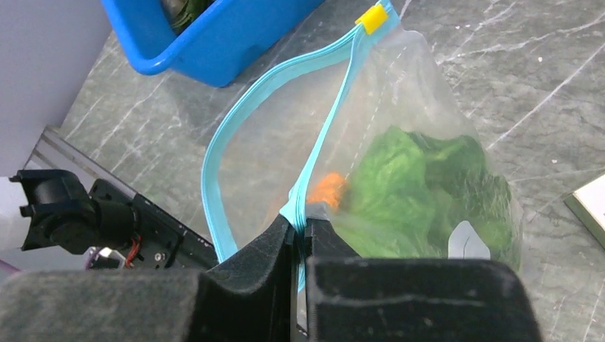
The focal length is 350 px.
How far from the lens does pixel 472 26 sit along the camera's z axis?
0.383 meters

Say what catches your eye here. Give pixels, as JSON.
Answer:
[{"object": "teal-blue zipper", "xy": [326, 130]}]

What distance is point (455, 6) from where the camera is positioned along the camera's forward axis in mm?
397

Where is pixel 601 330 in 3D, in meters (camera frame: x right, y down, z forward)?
(0.251, 0.134, 0.283)

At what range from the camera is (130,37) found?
0.421 m

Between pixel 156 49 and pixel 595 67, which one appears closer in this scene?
pixel 595 67

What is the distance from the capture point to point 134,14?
0.468m

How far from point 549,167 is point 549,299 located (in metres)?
0.121

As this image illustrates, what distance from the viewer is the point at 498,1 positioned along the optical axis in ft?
1.239

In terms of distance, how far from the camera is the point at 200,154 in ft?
1.644

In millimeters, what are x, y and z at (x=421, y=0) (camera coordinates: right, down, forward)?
(143, -206, 416)

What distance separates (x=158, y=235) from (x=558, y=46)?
0.523m

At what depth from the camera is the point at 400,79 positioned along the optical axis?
19.1cm

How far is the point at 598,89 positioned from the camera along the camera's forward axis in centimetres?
32.1

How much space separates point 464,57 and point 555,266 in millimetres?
230

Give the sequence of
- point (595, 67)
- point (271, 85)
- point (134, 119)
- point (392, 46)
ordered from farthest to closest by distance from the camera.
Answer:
point (134, 119)
point (595, 67)
point (271, 85)
point (392, 46)

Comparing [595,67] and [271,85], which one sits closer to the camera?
[271,85]

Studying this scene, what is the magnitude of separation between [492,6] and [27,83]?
0.708 metres
